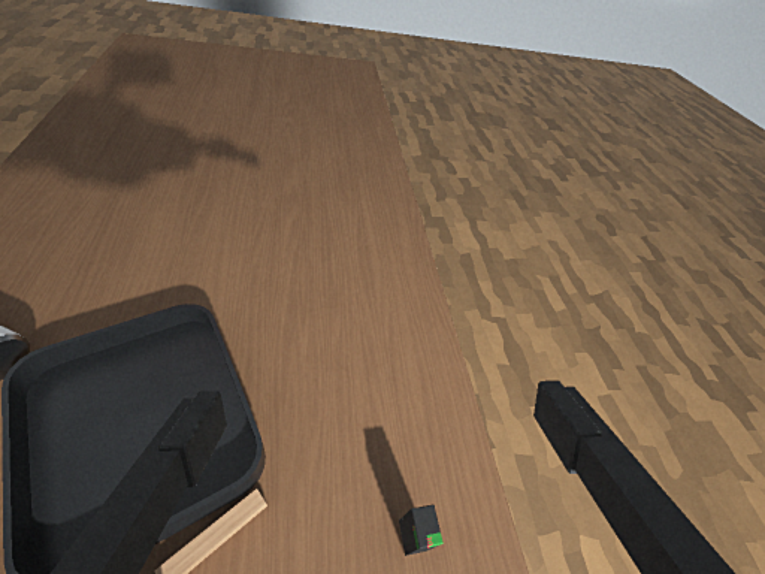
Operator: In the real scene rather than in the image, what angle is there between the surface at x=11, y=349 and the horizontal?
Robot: 90°
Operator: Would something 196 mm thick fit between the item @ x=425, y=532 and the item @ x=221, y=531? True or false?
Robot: false
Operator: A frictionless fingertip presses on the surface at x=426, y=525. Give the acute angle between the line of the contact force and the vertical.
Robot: 0°
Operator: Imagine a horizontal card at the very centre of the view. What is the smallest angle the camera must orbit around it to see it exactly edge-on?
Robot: 49°
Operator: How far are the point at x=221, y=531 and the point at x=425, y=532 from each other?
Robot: 174 mm
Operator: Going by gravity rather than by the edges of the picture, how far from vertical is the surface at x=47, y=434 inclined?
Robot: 90°
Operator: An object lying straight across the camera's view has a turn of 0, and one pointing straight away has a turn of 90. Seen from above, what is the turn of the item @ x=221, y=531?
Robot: 42°
